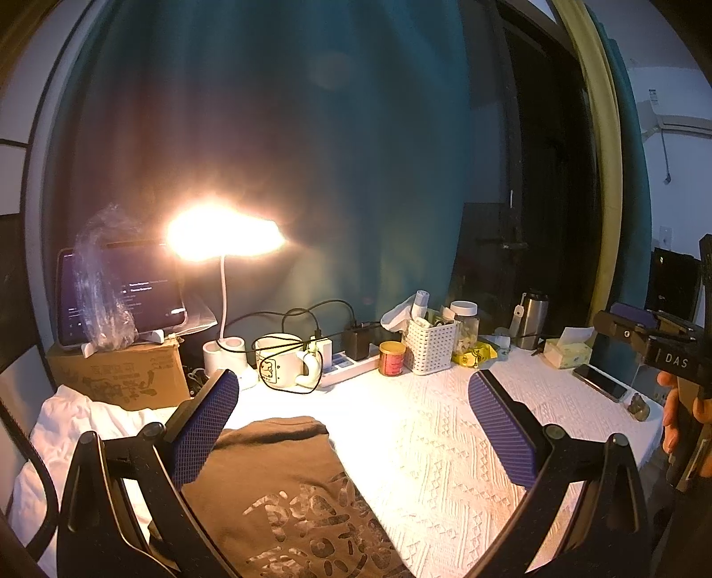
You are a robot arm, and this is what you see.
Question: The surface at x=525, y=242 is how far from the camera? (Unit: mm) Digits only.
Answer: 738

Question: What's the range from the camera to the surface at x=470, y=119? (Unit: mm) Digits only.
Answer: 455

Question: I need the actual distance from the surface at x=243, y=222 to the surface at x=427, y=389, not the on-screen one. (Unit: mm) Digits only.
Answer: 455

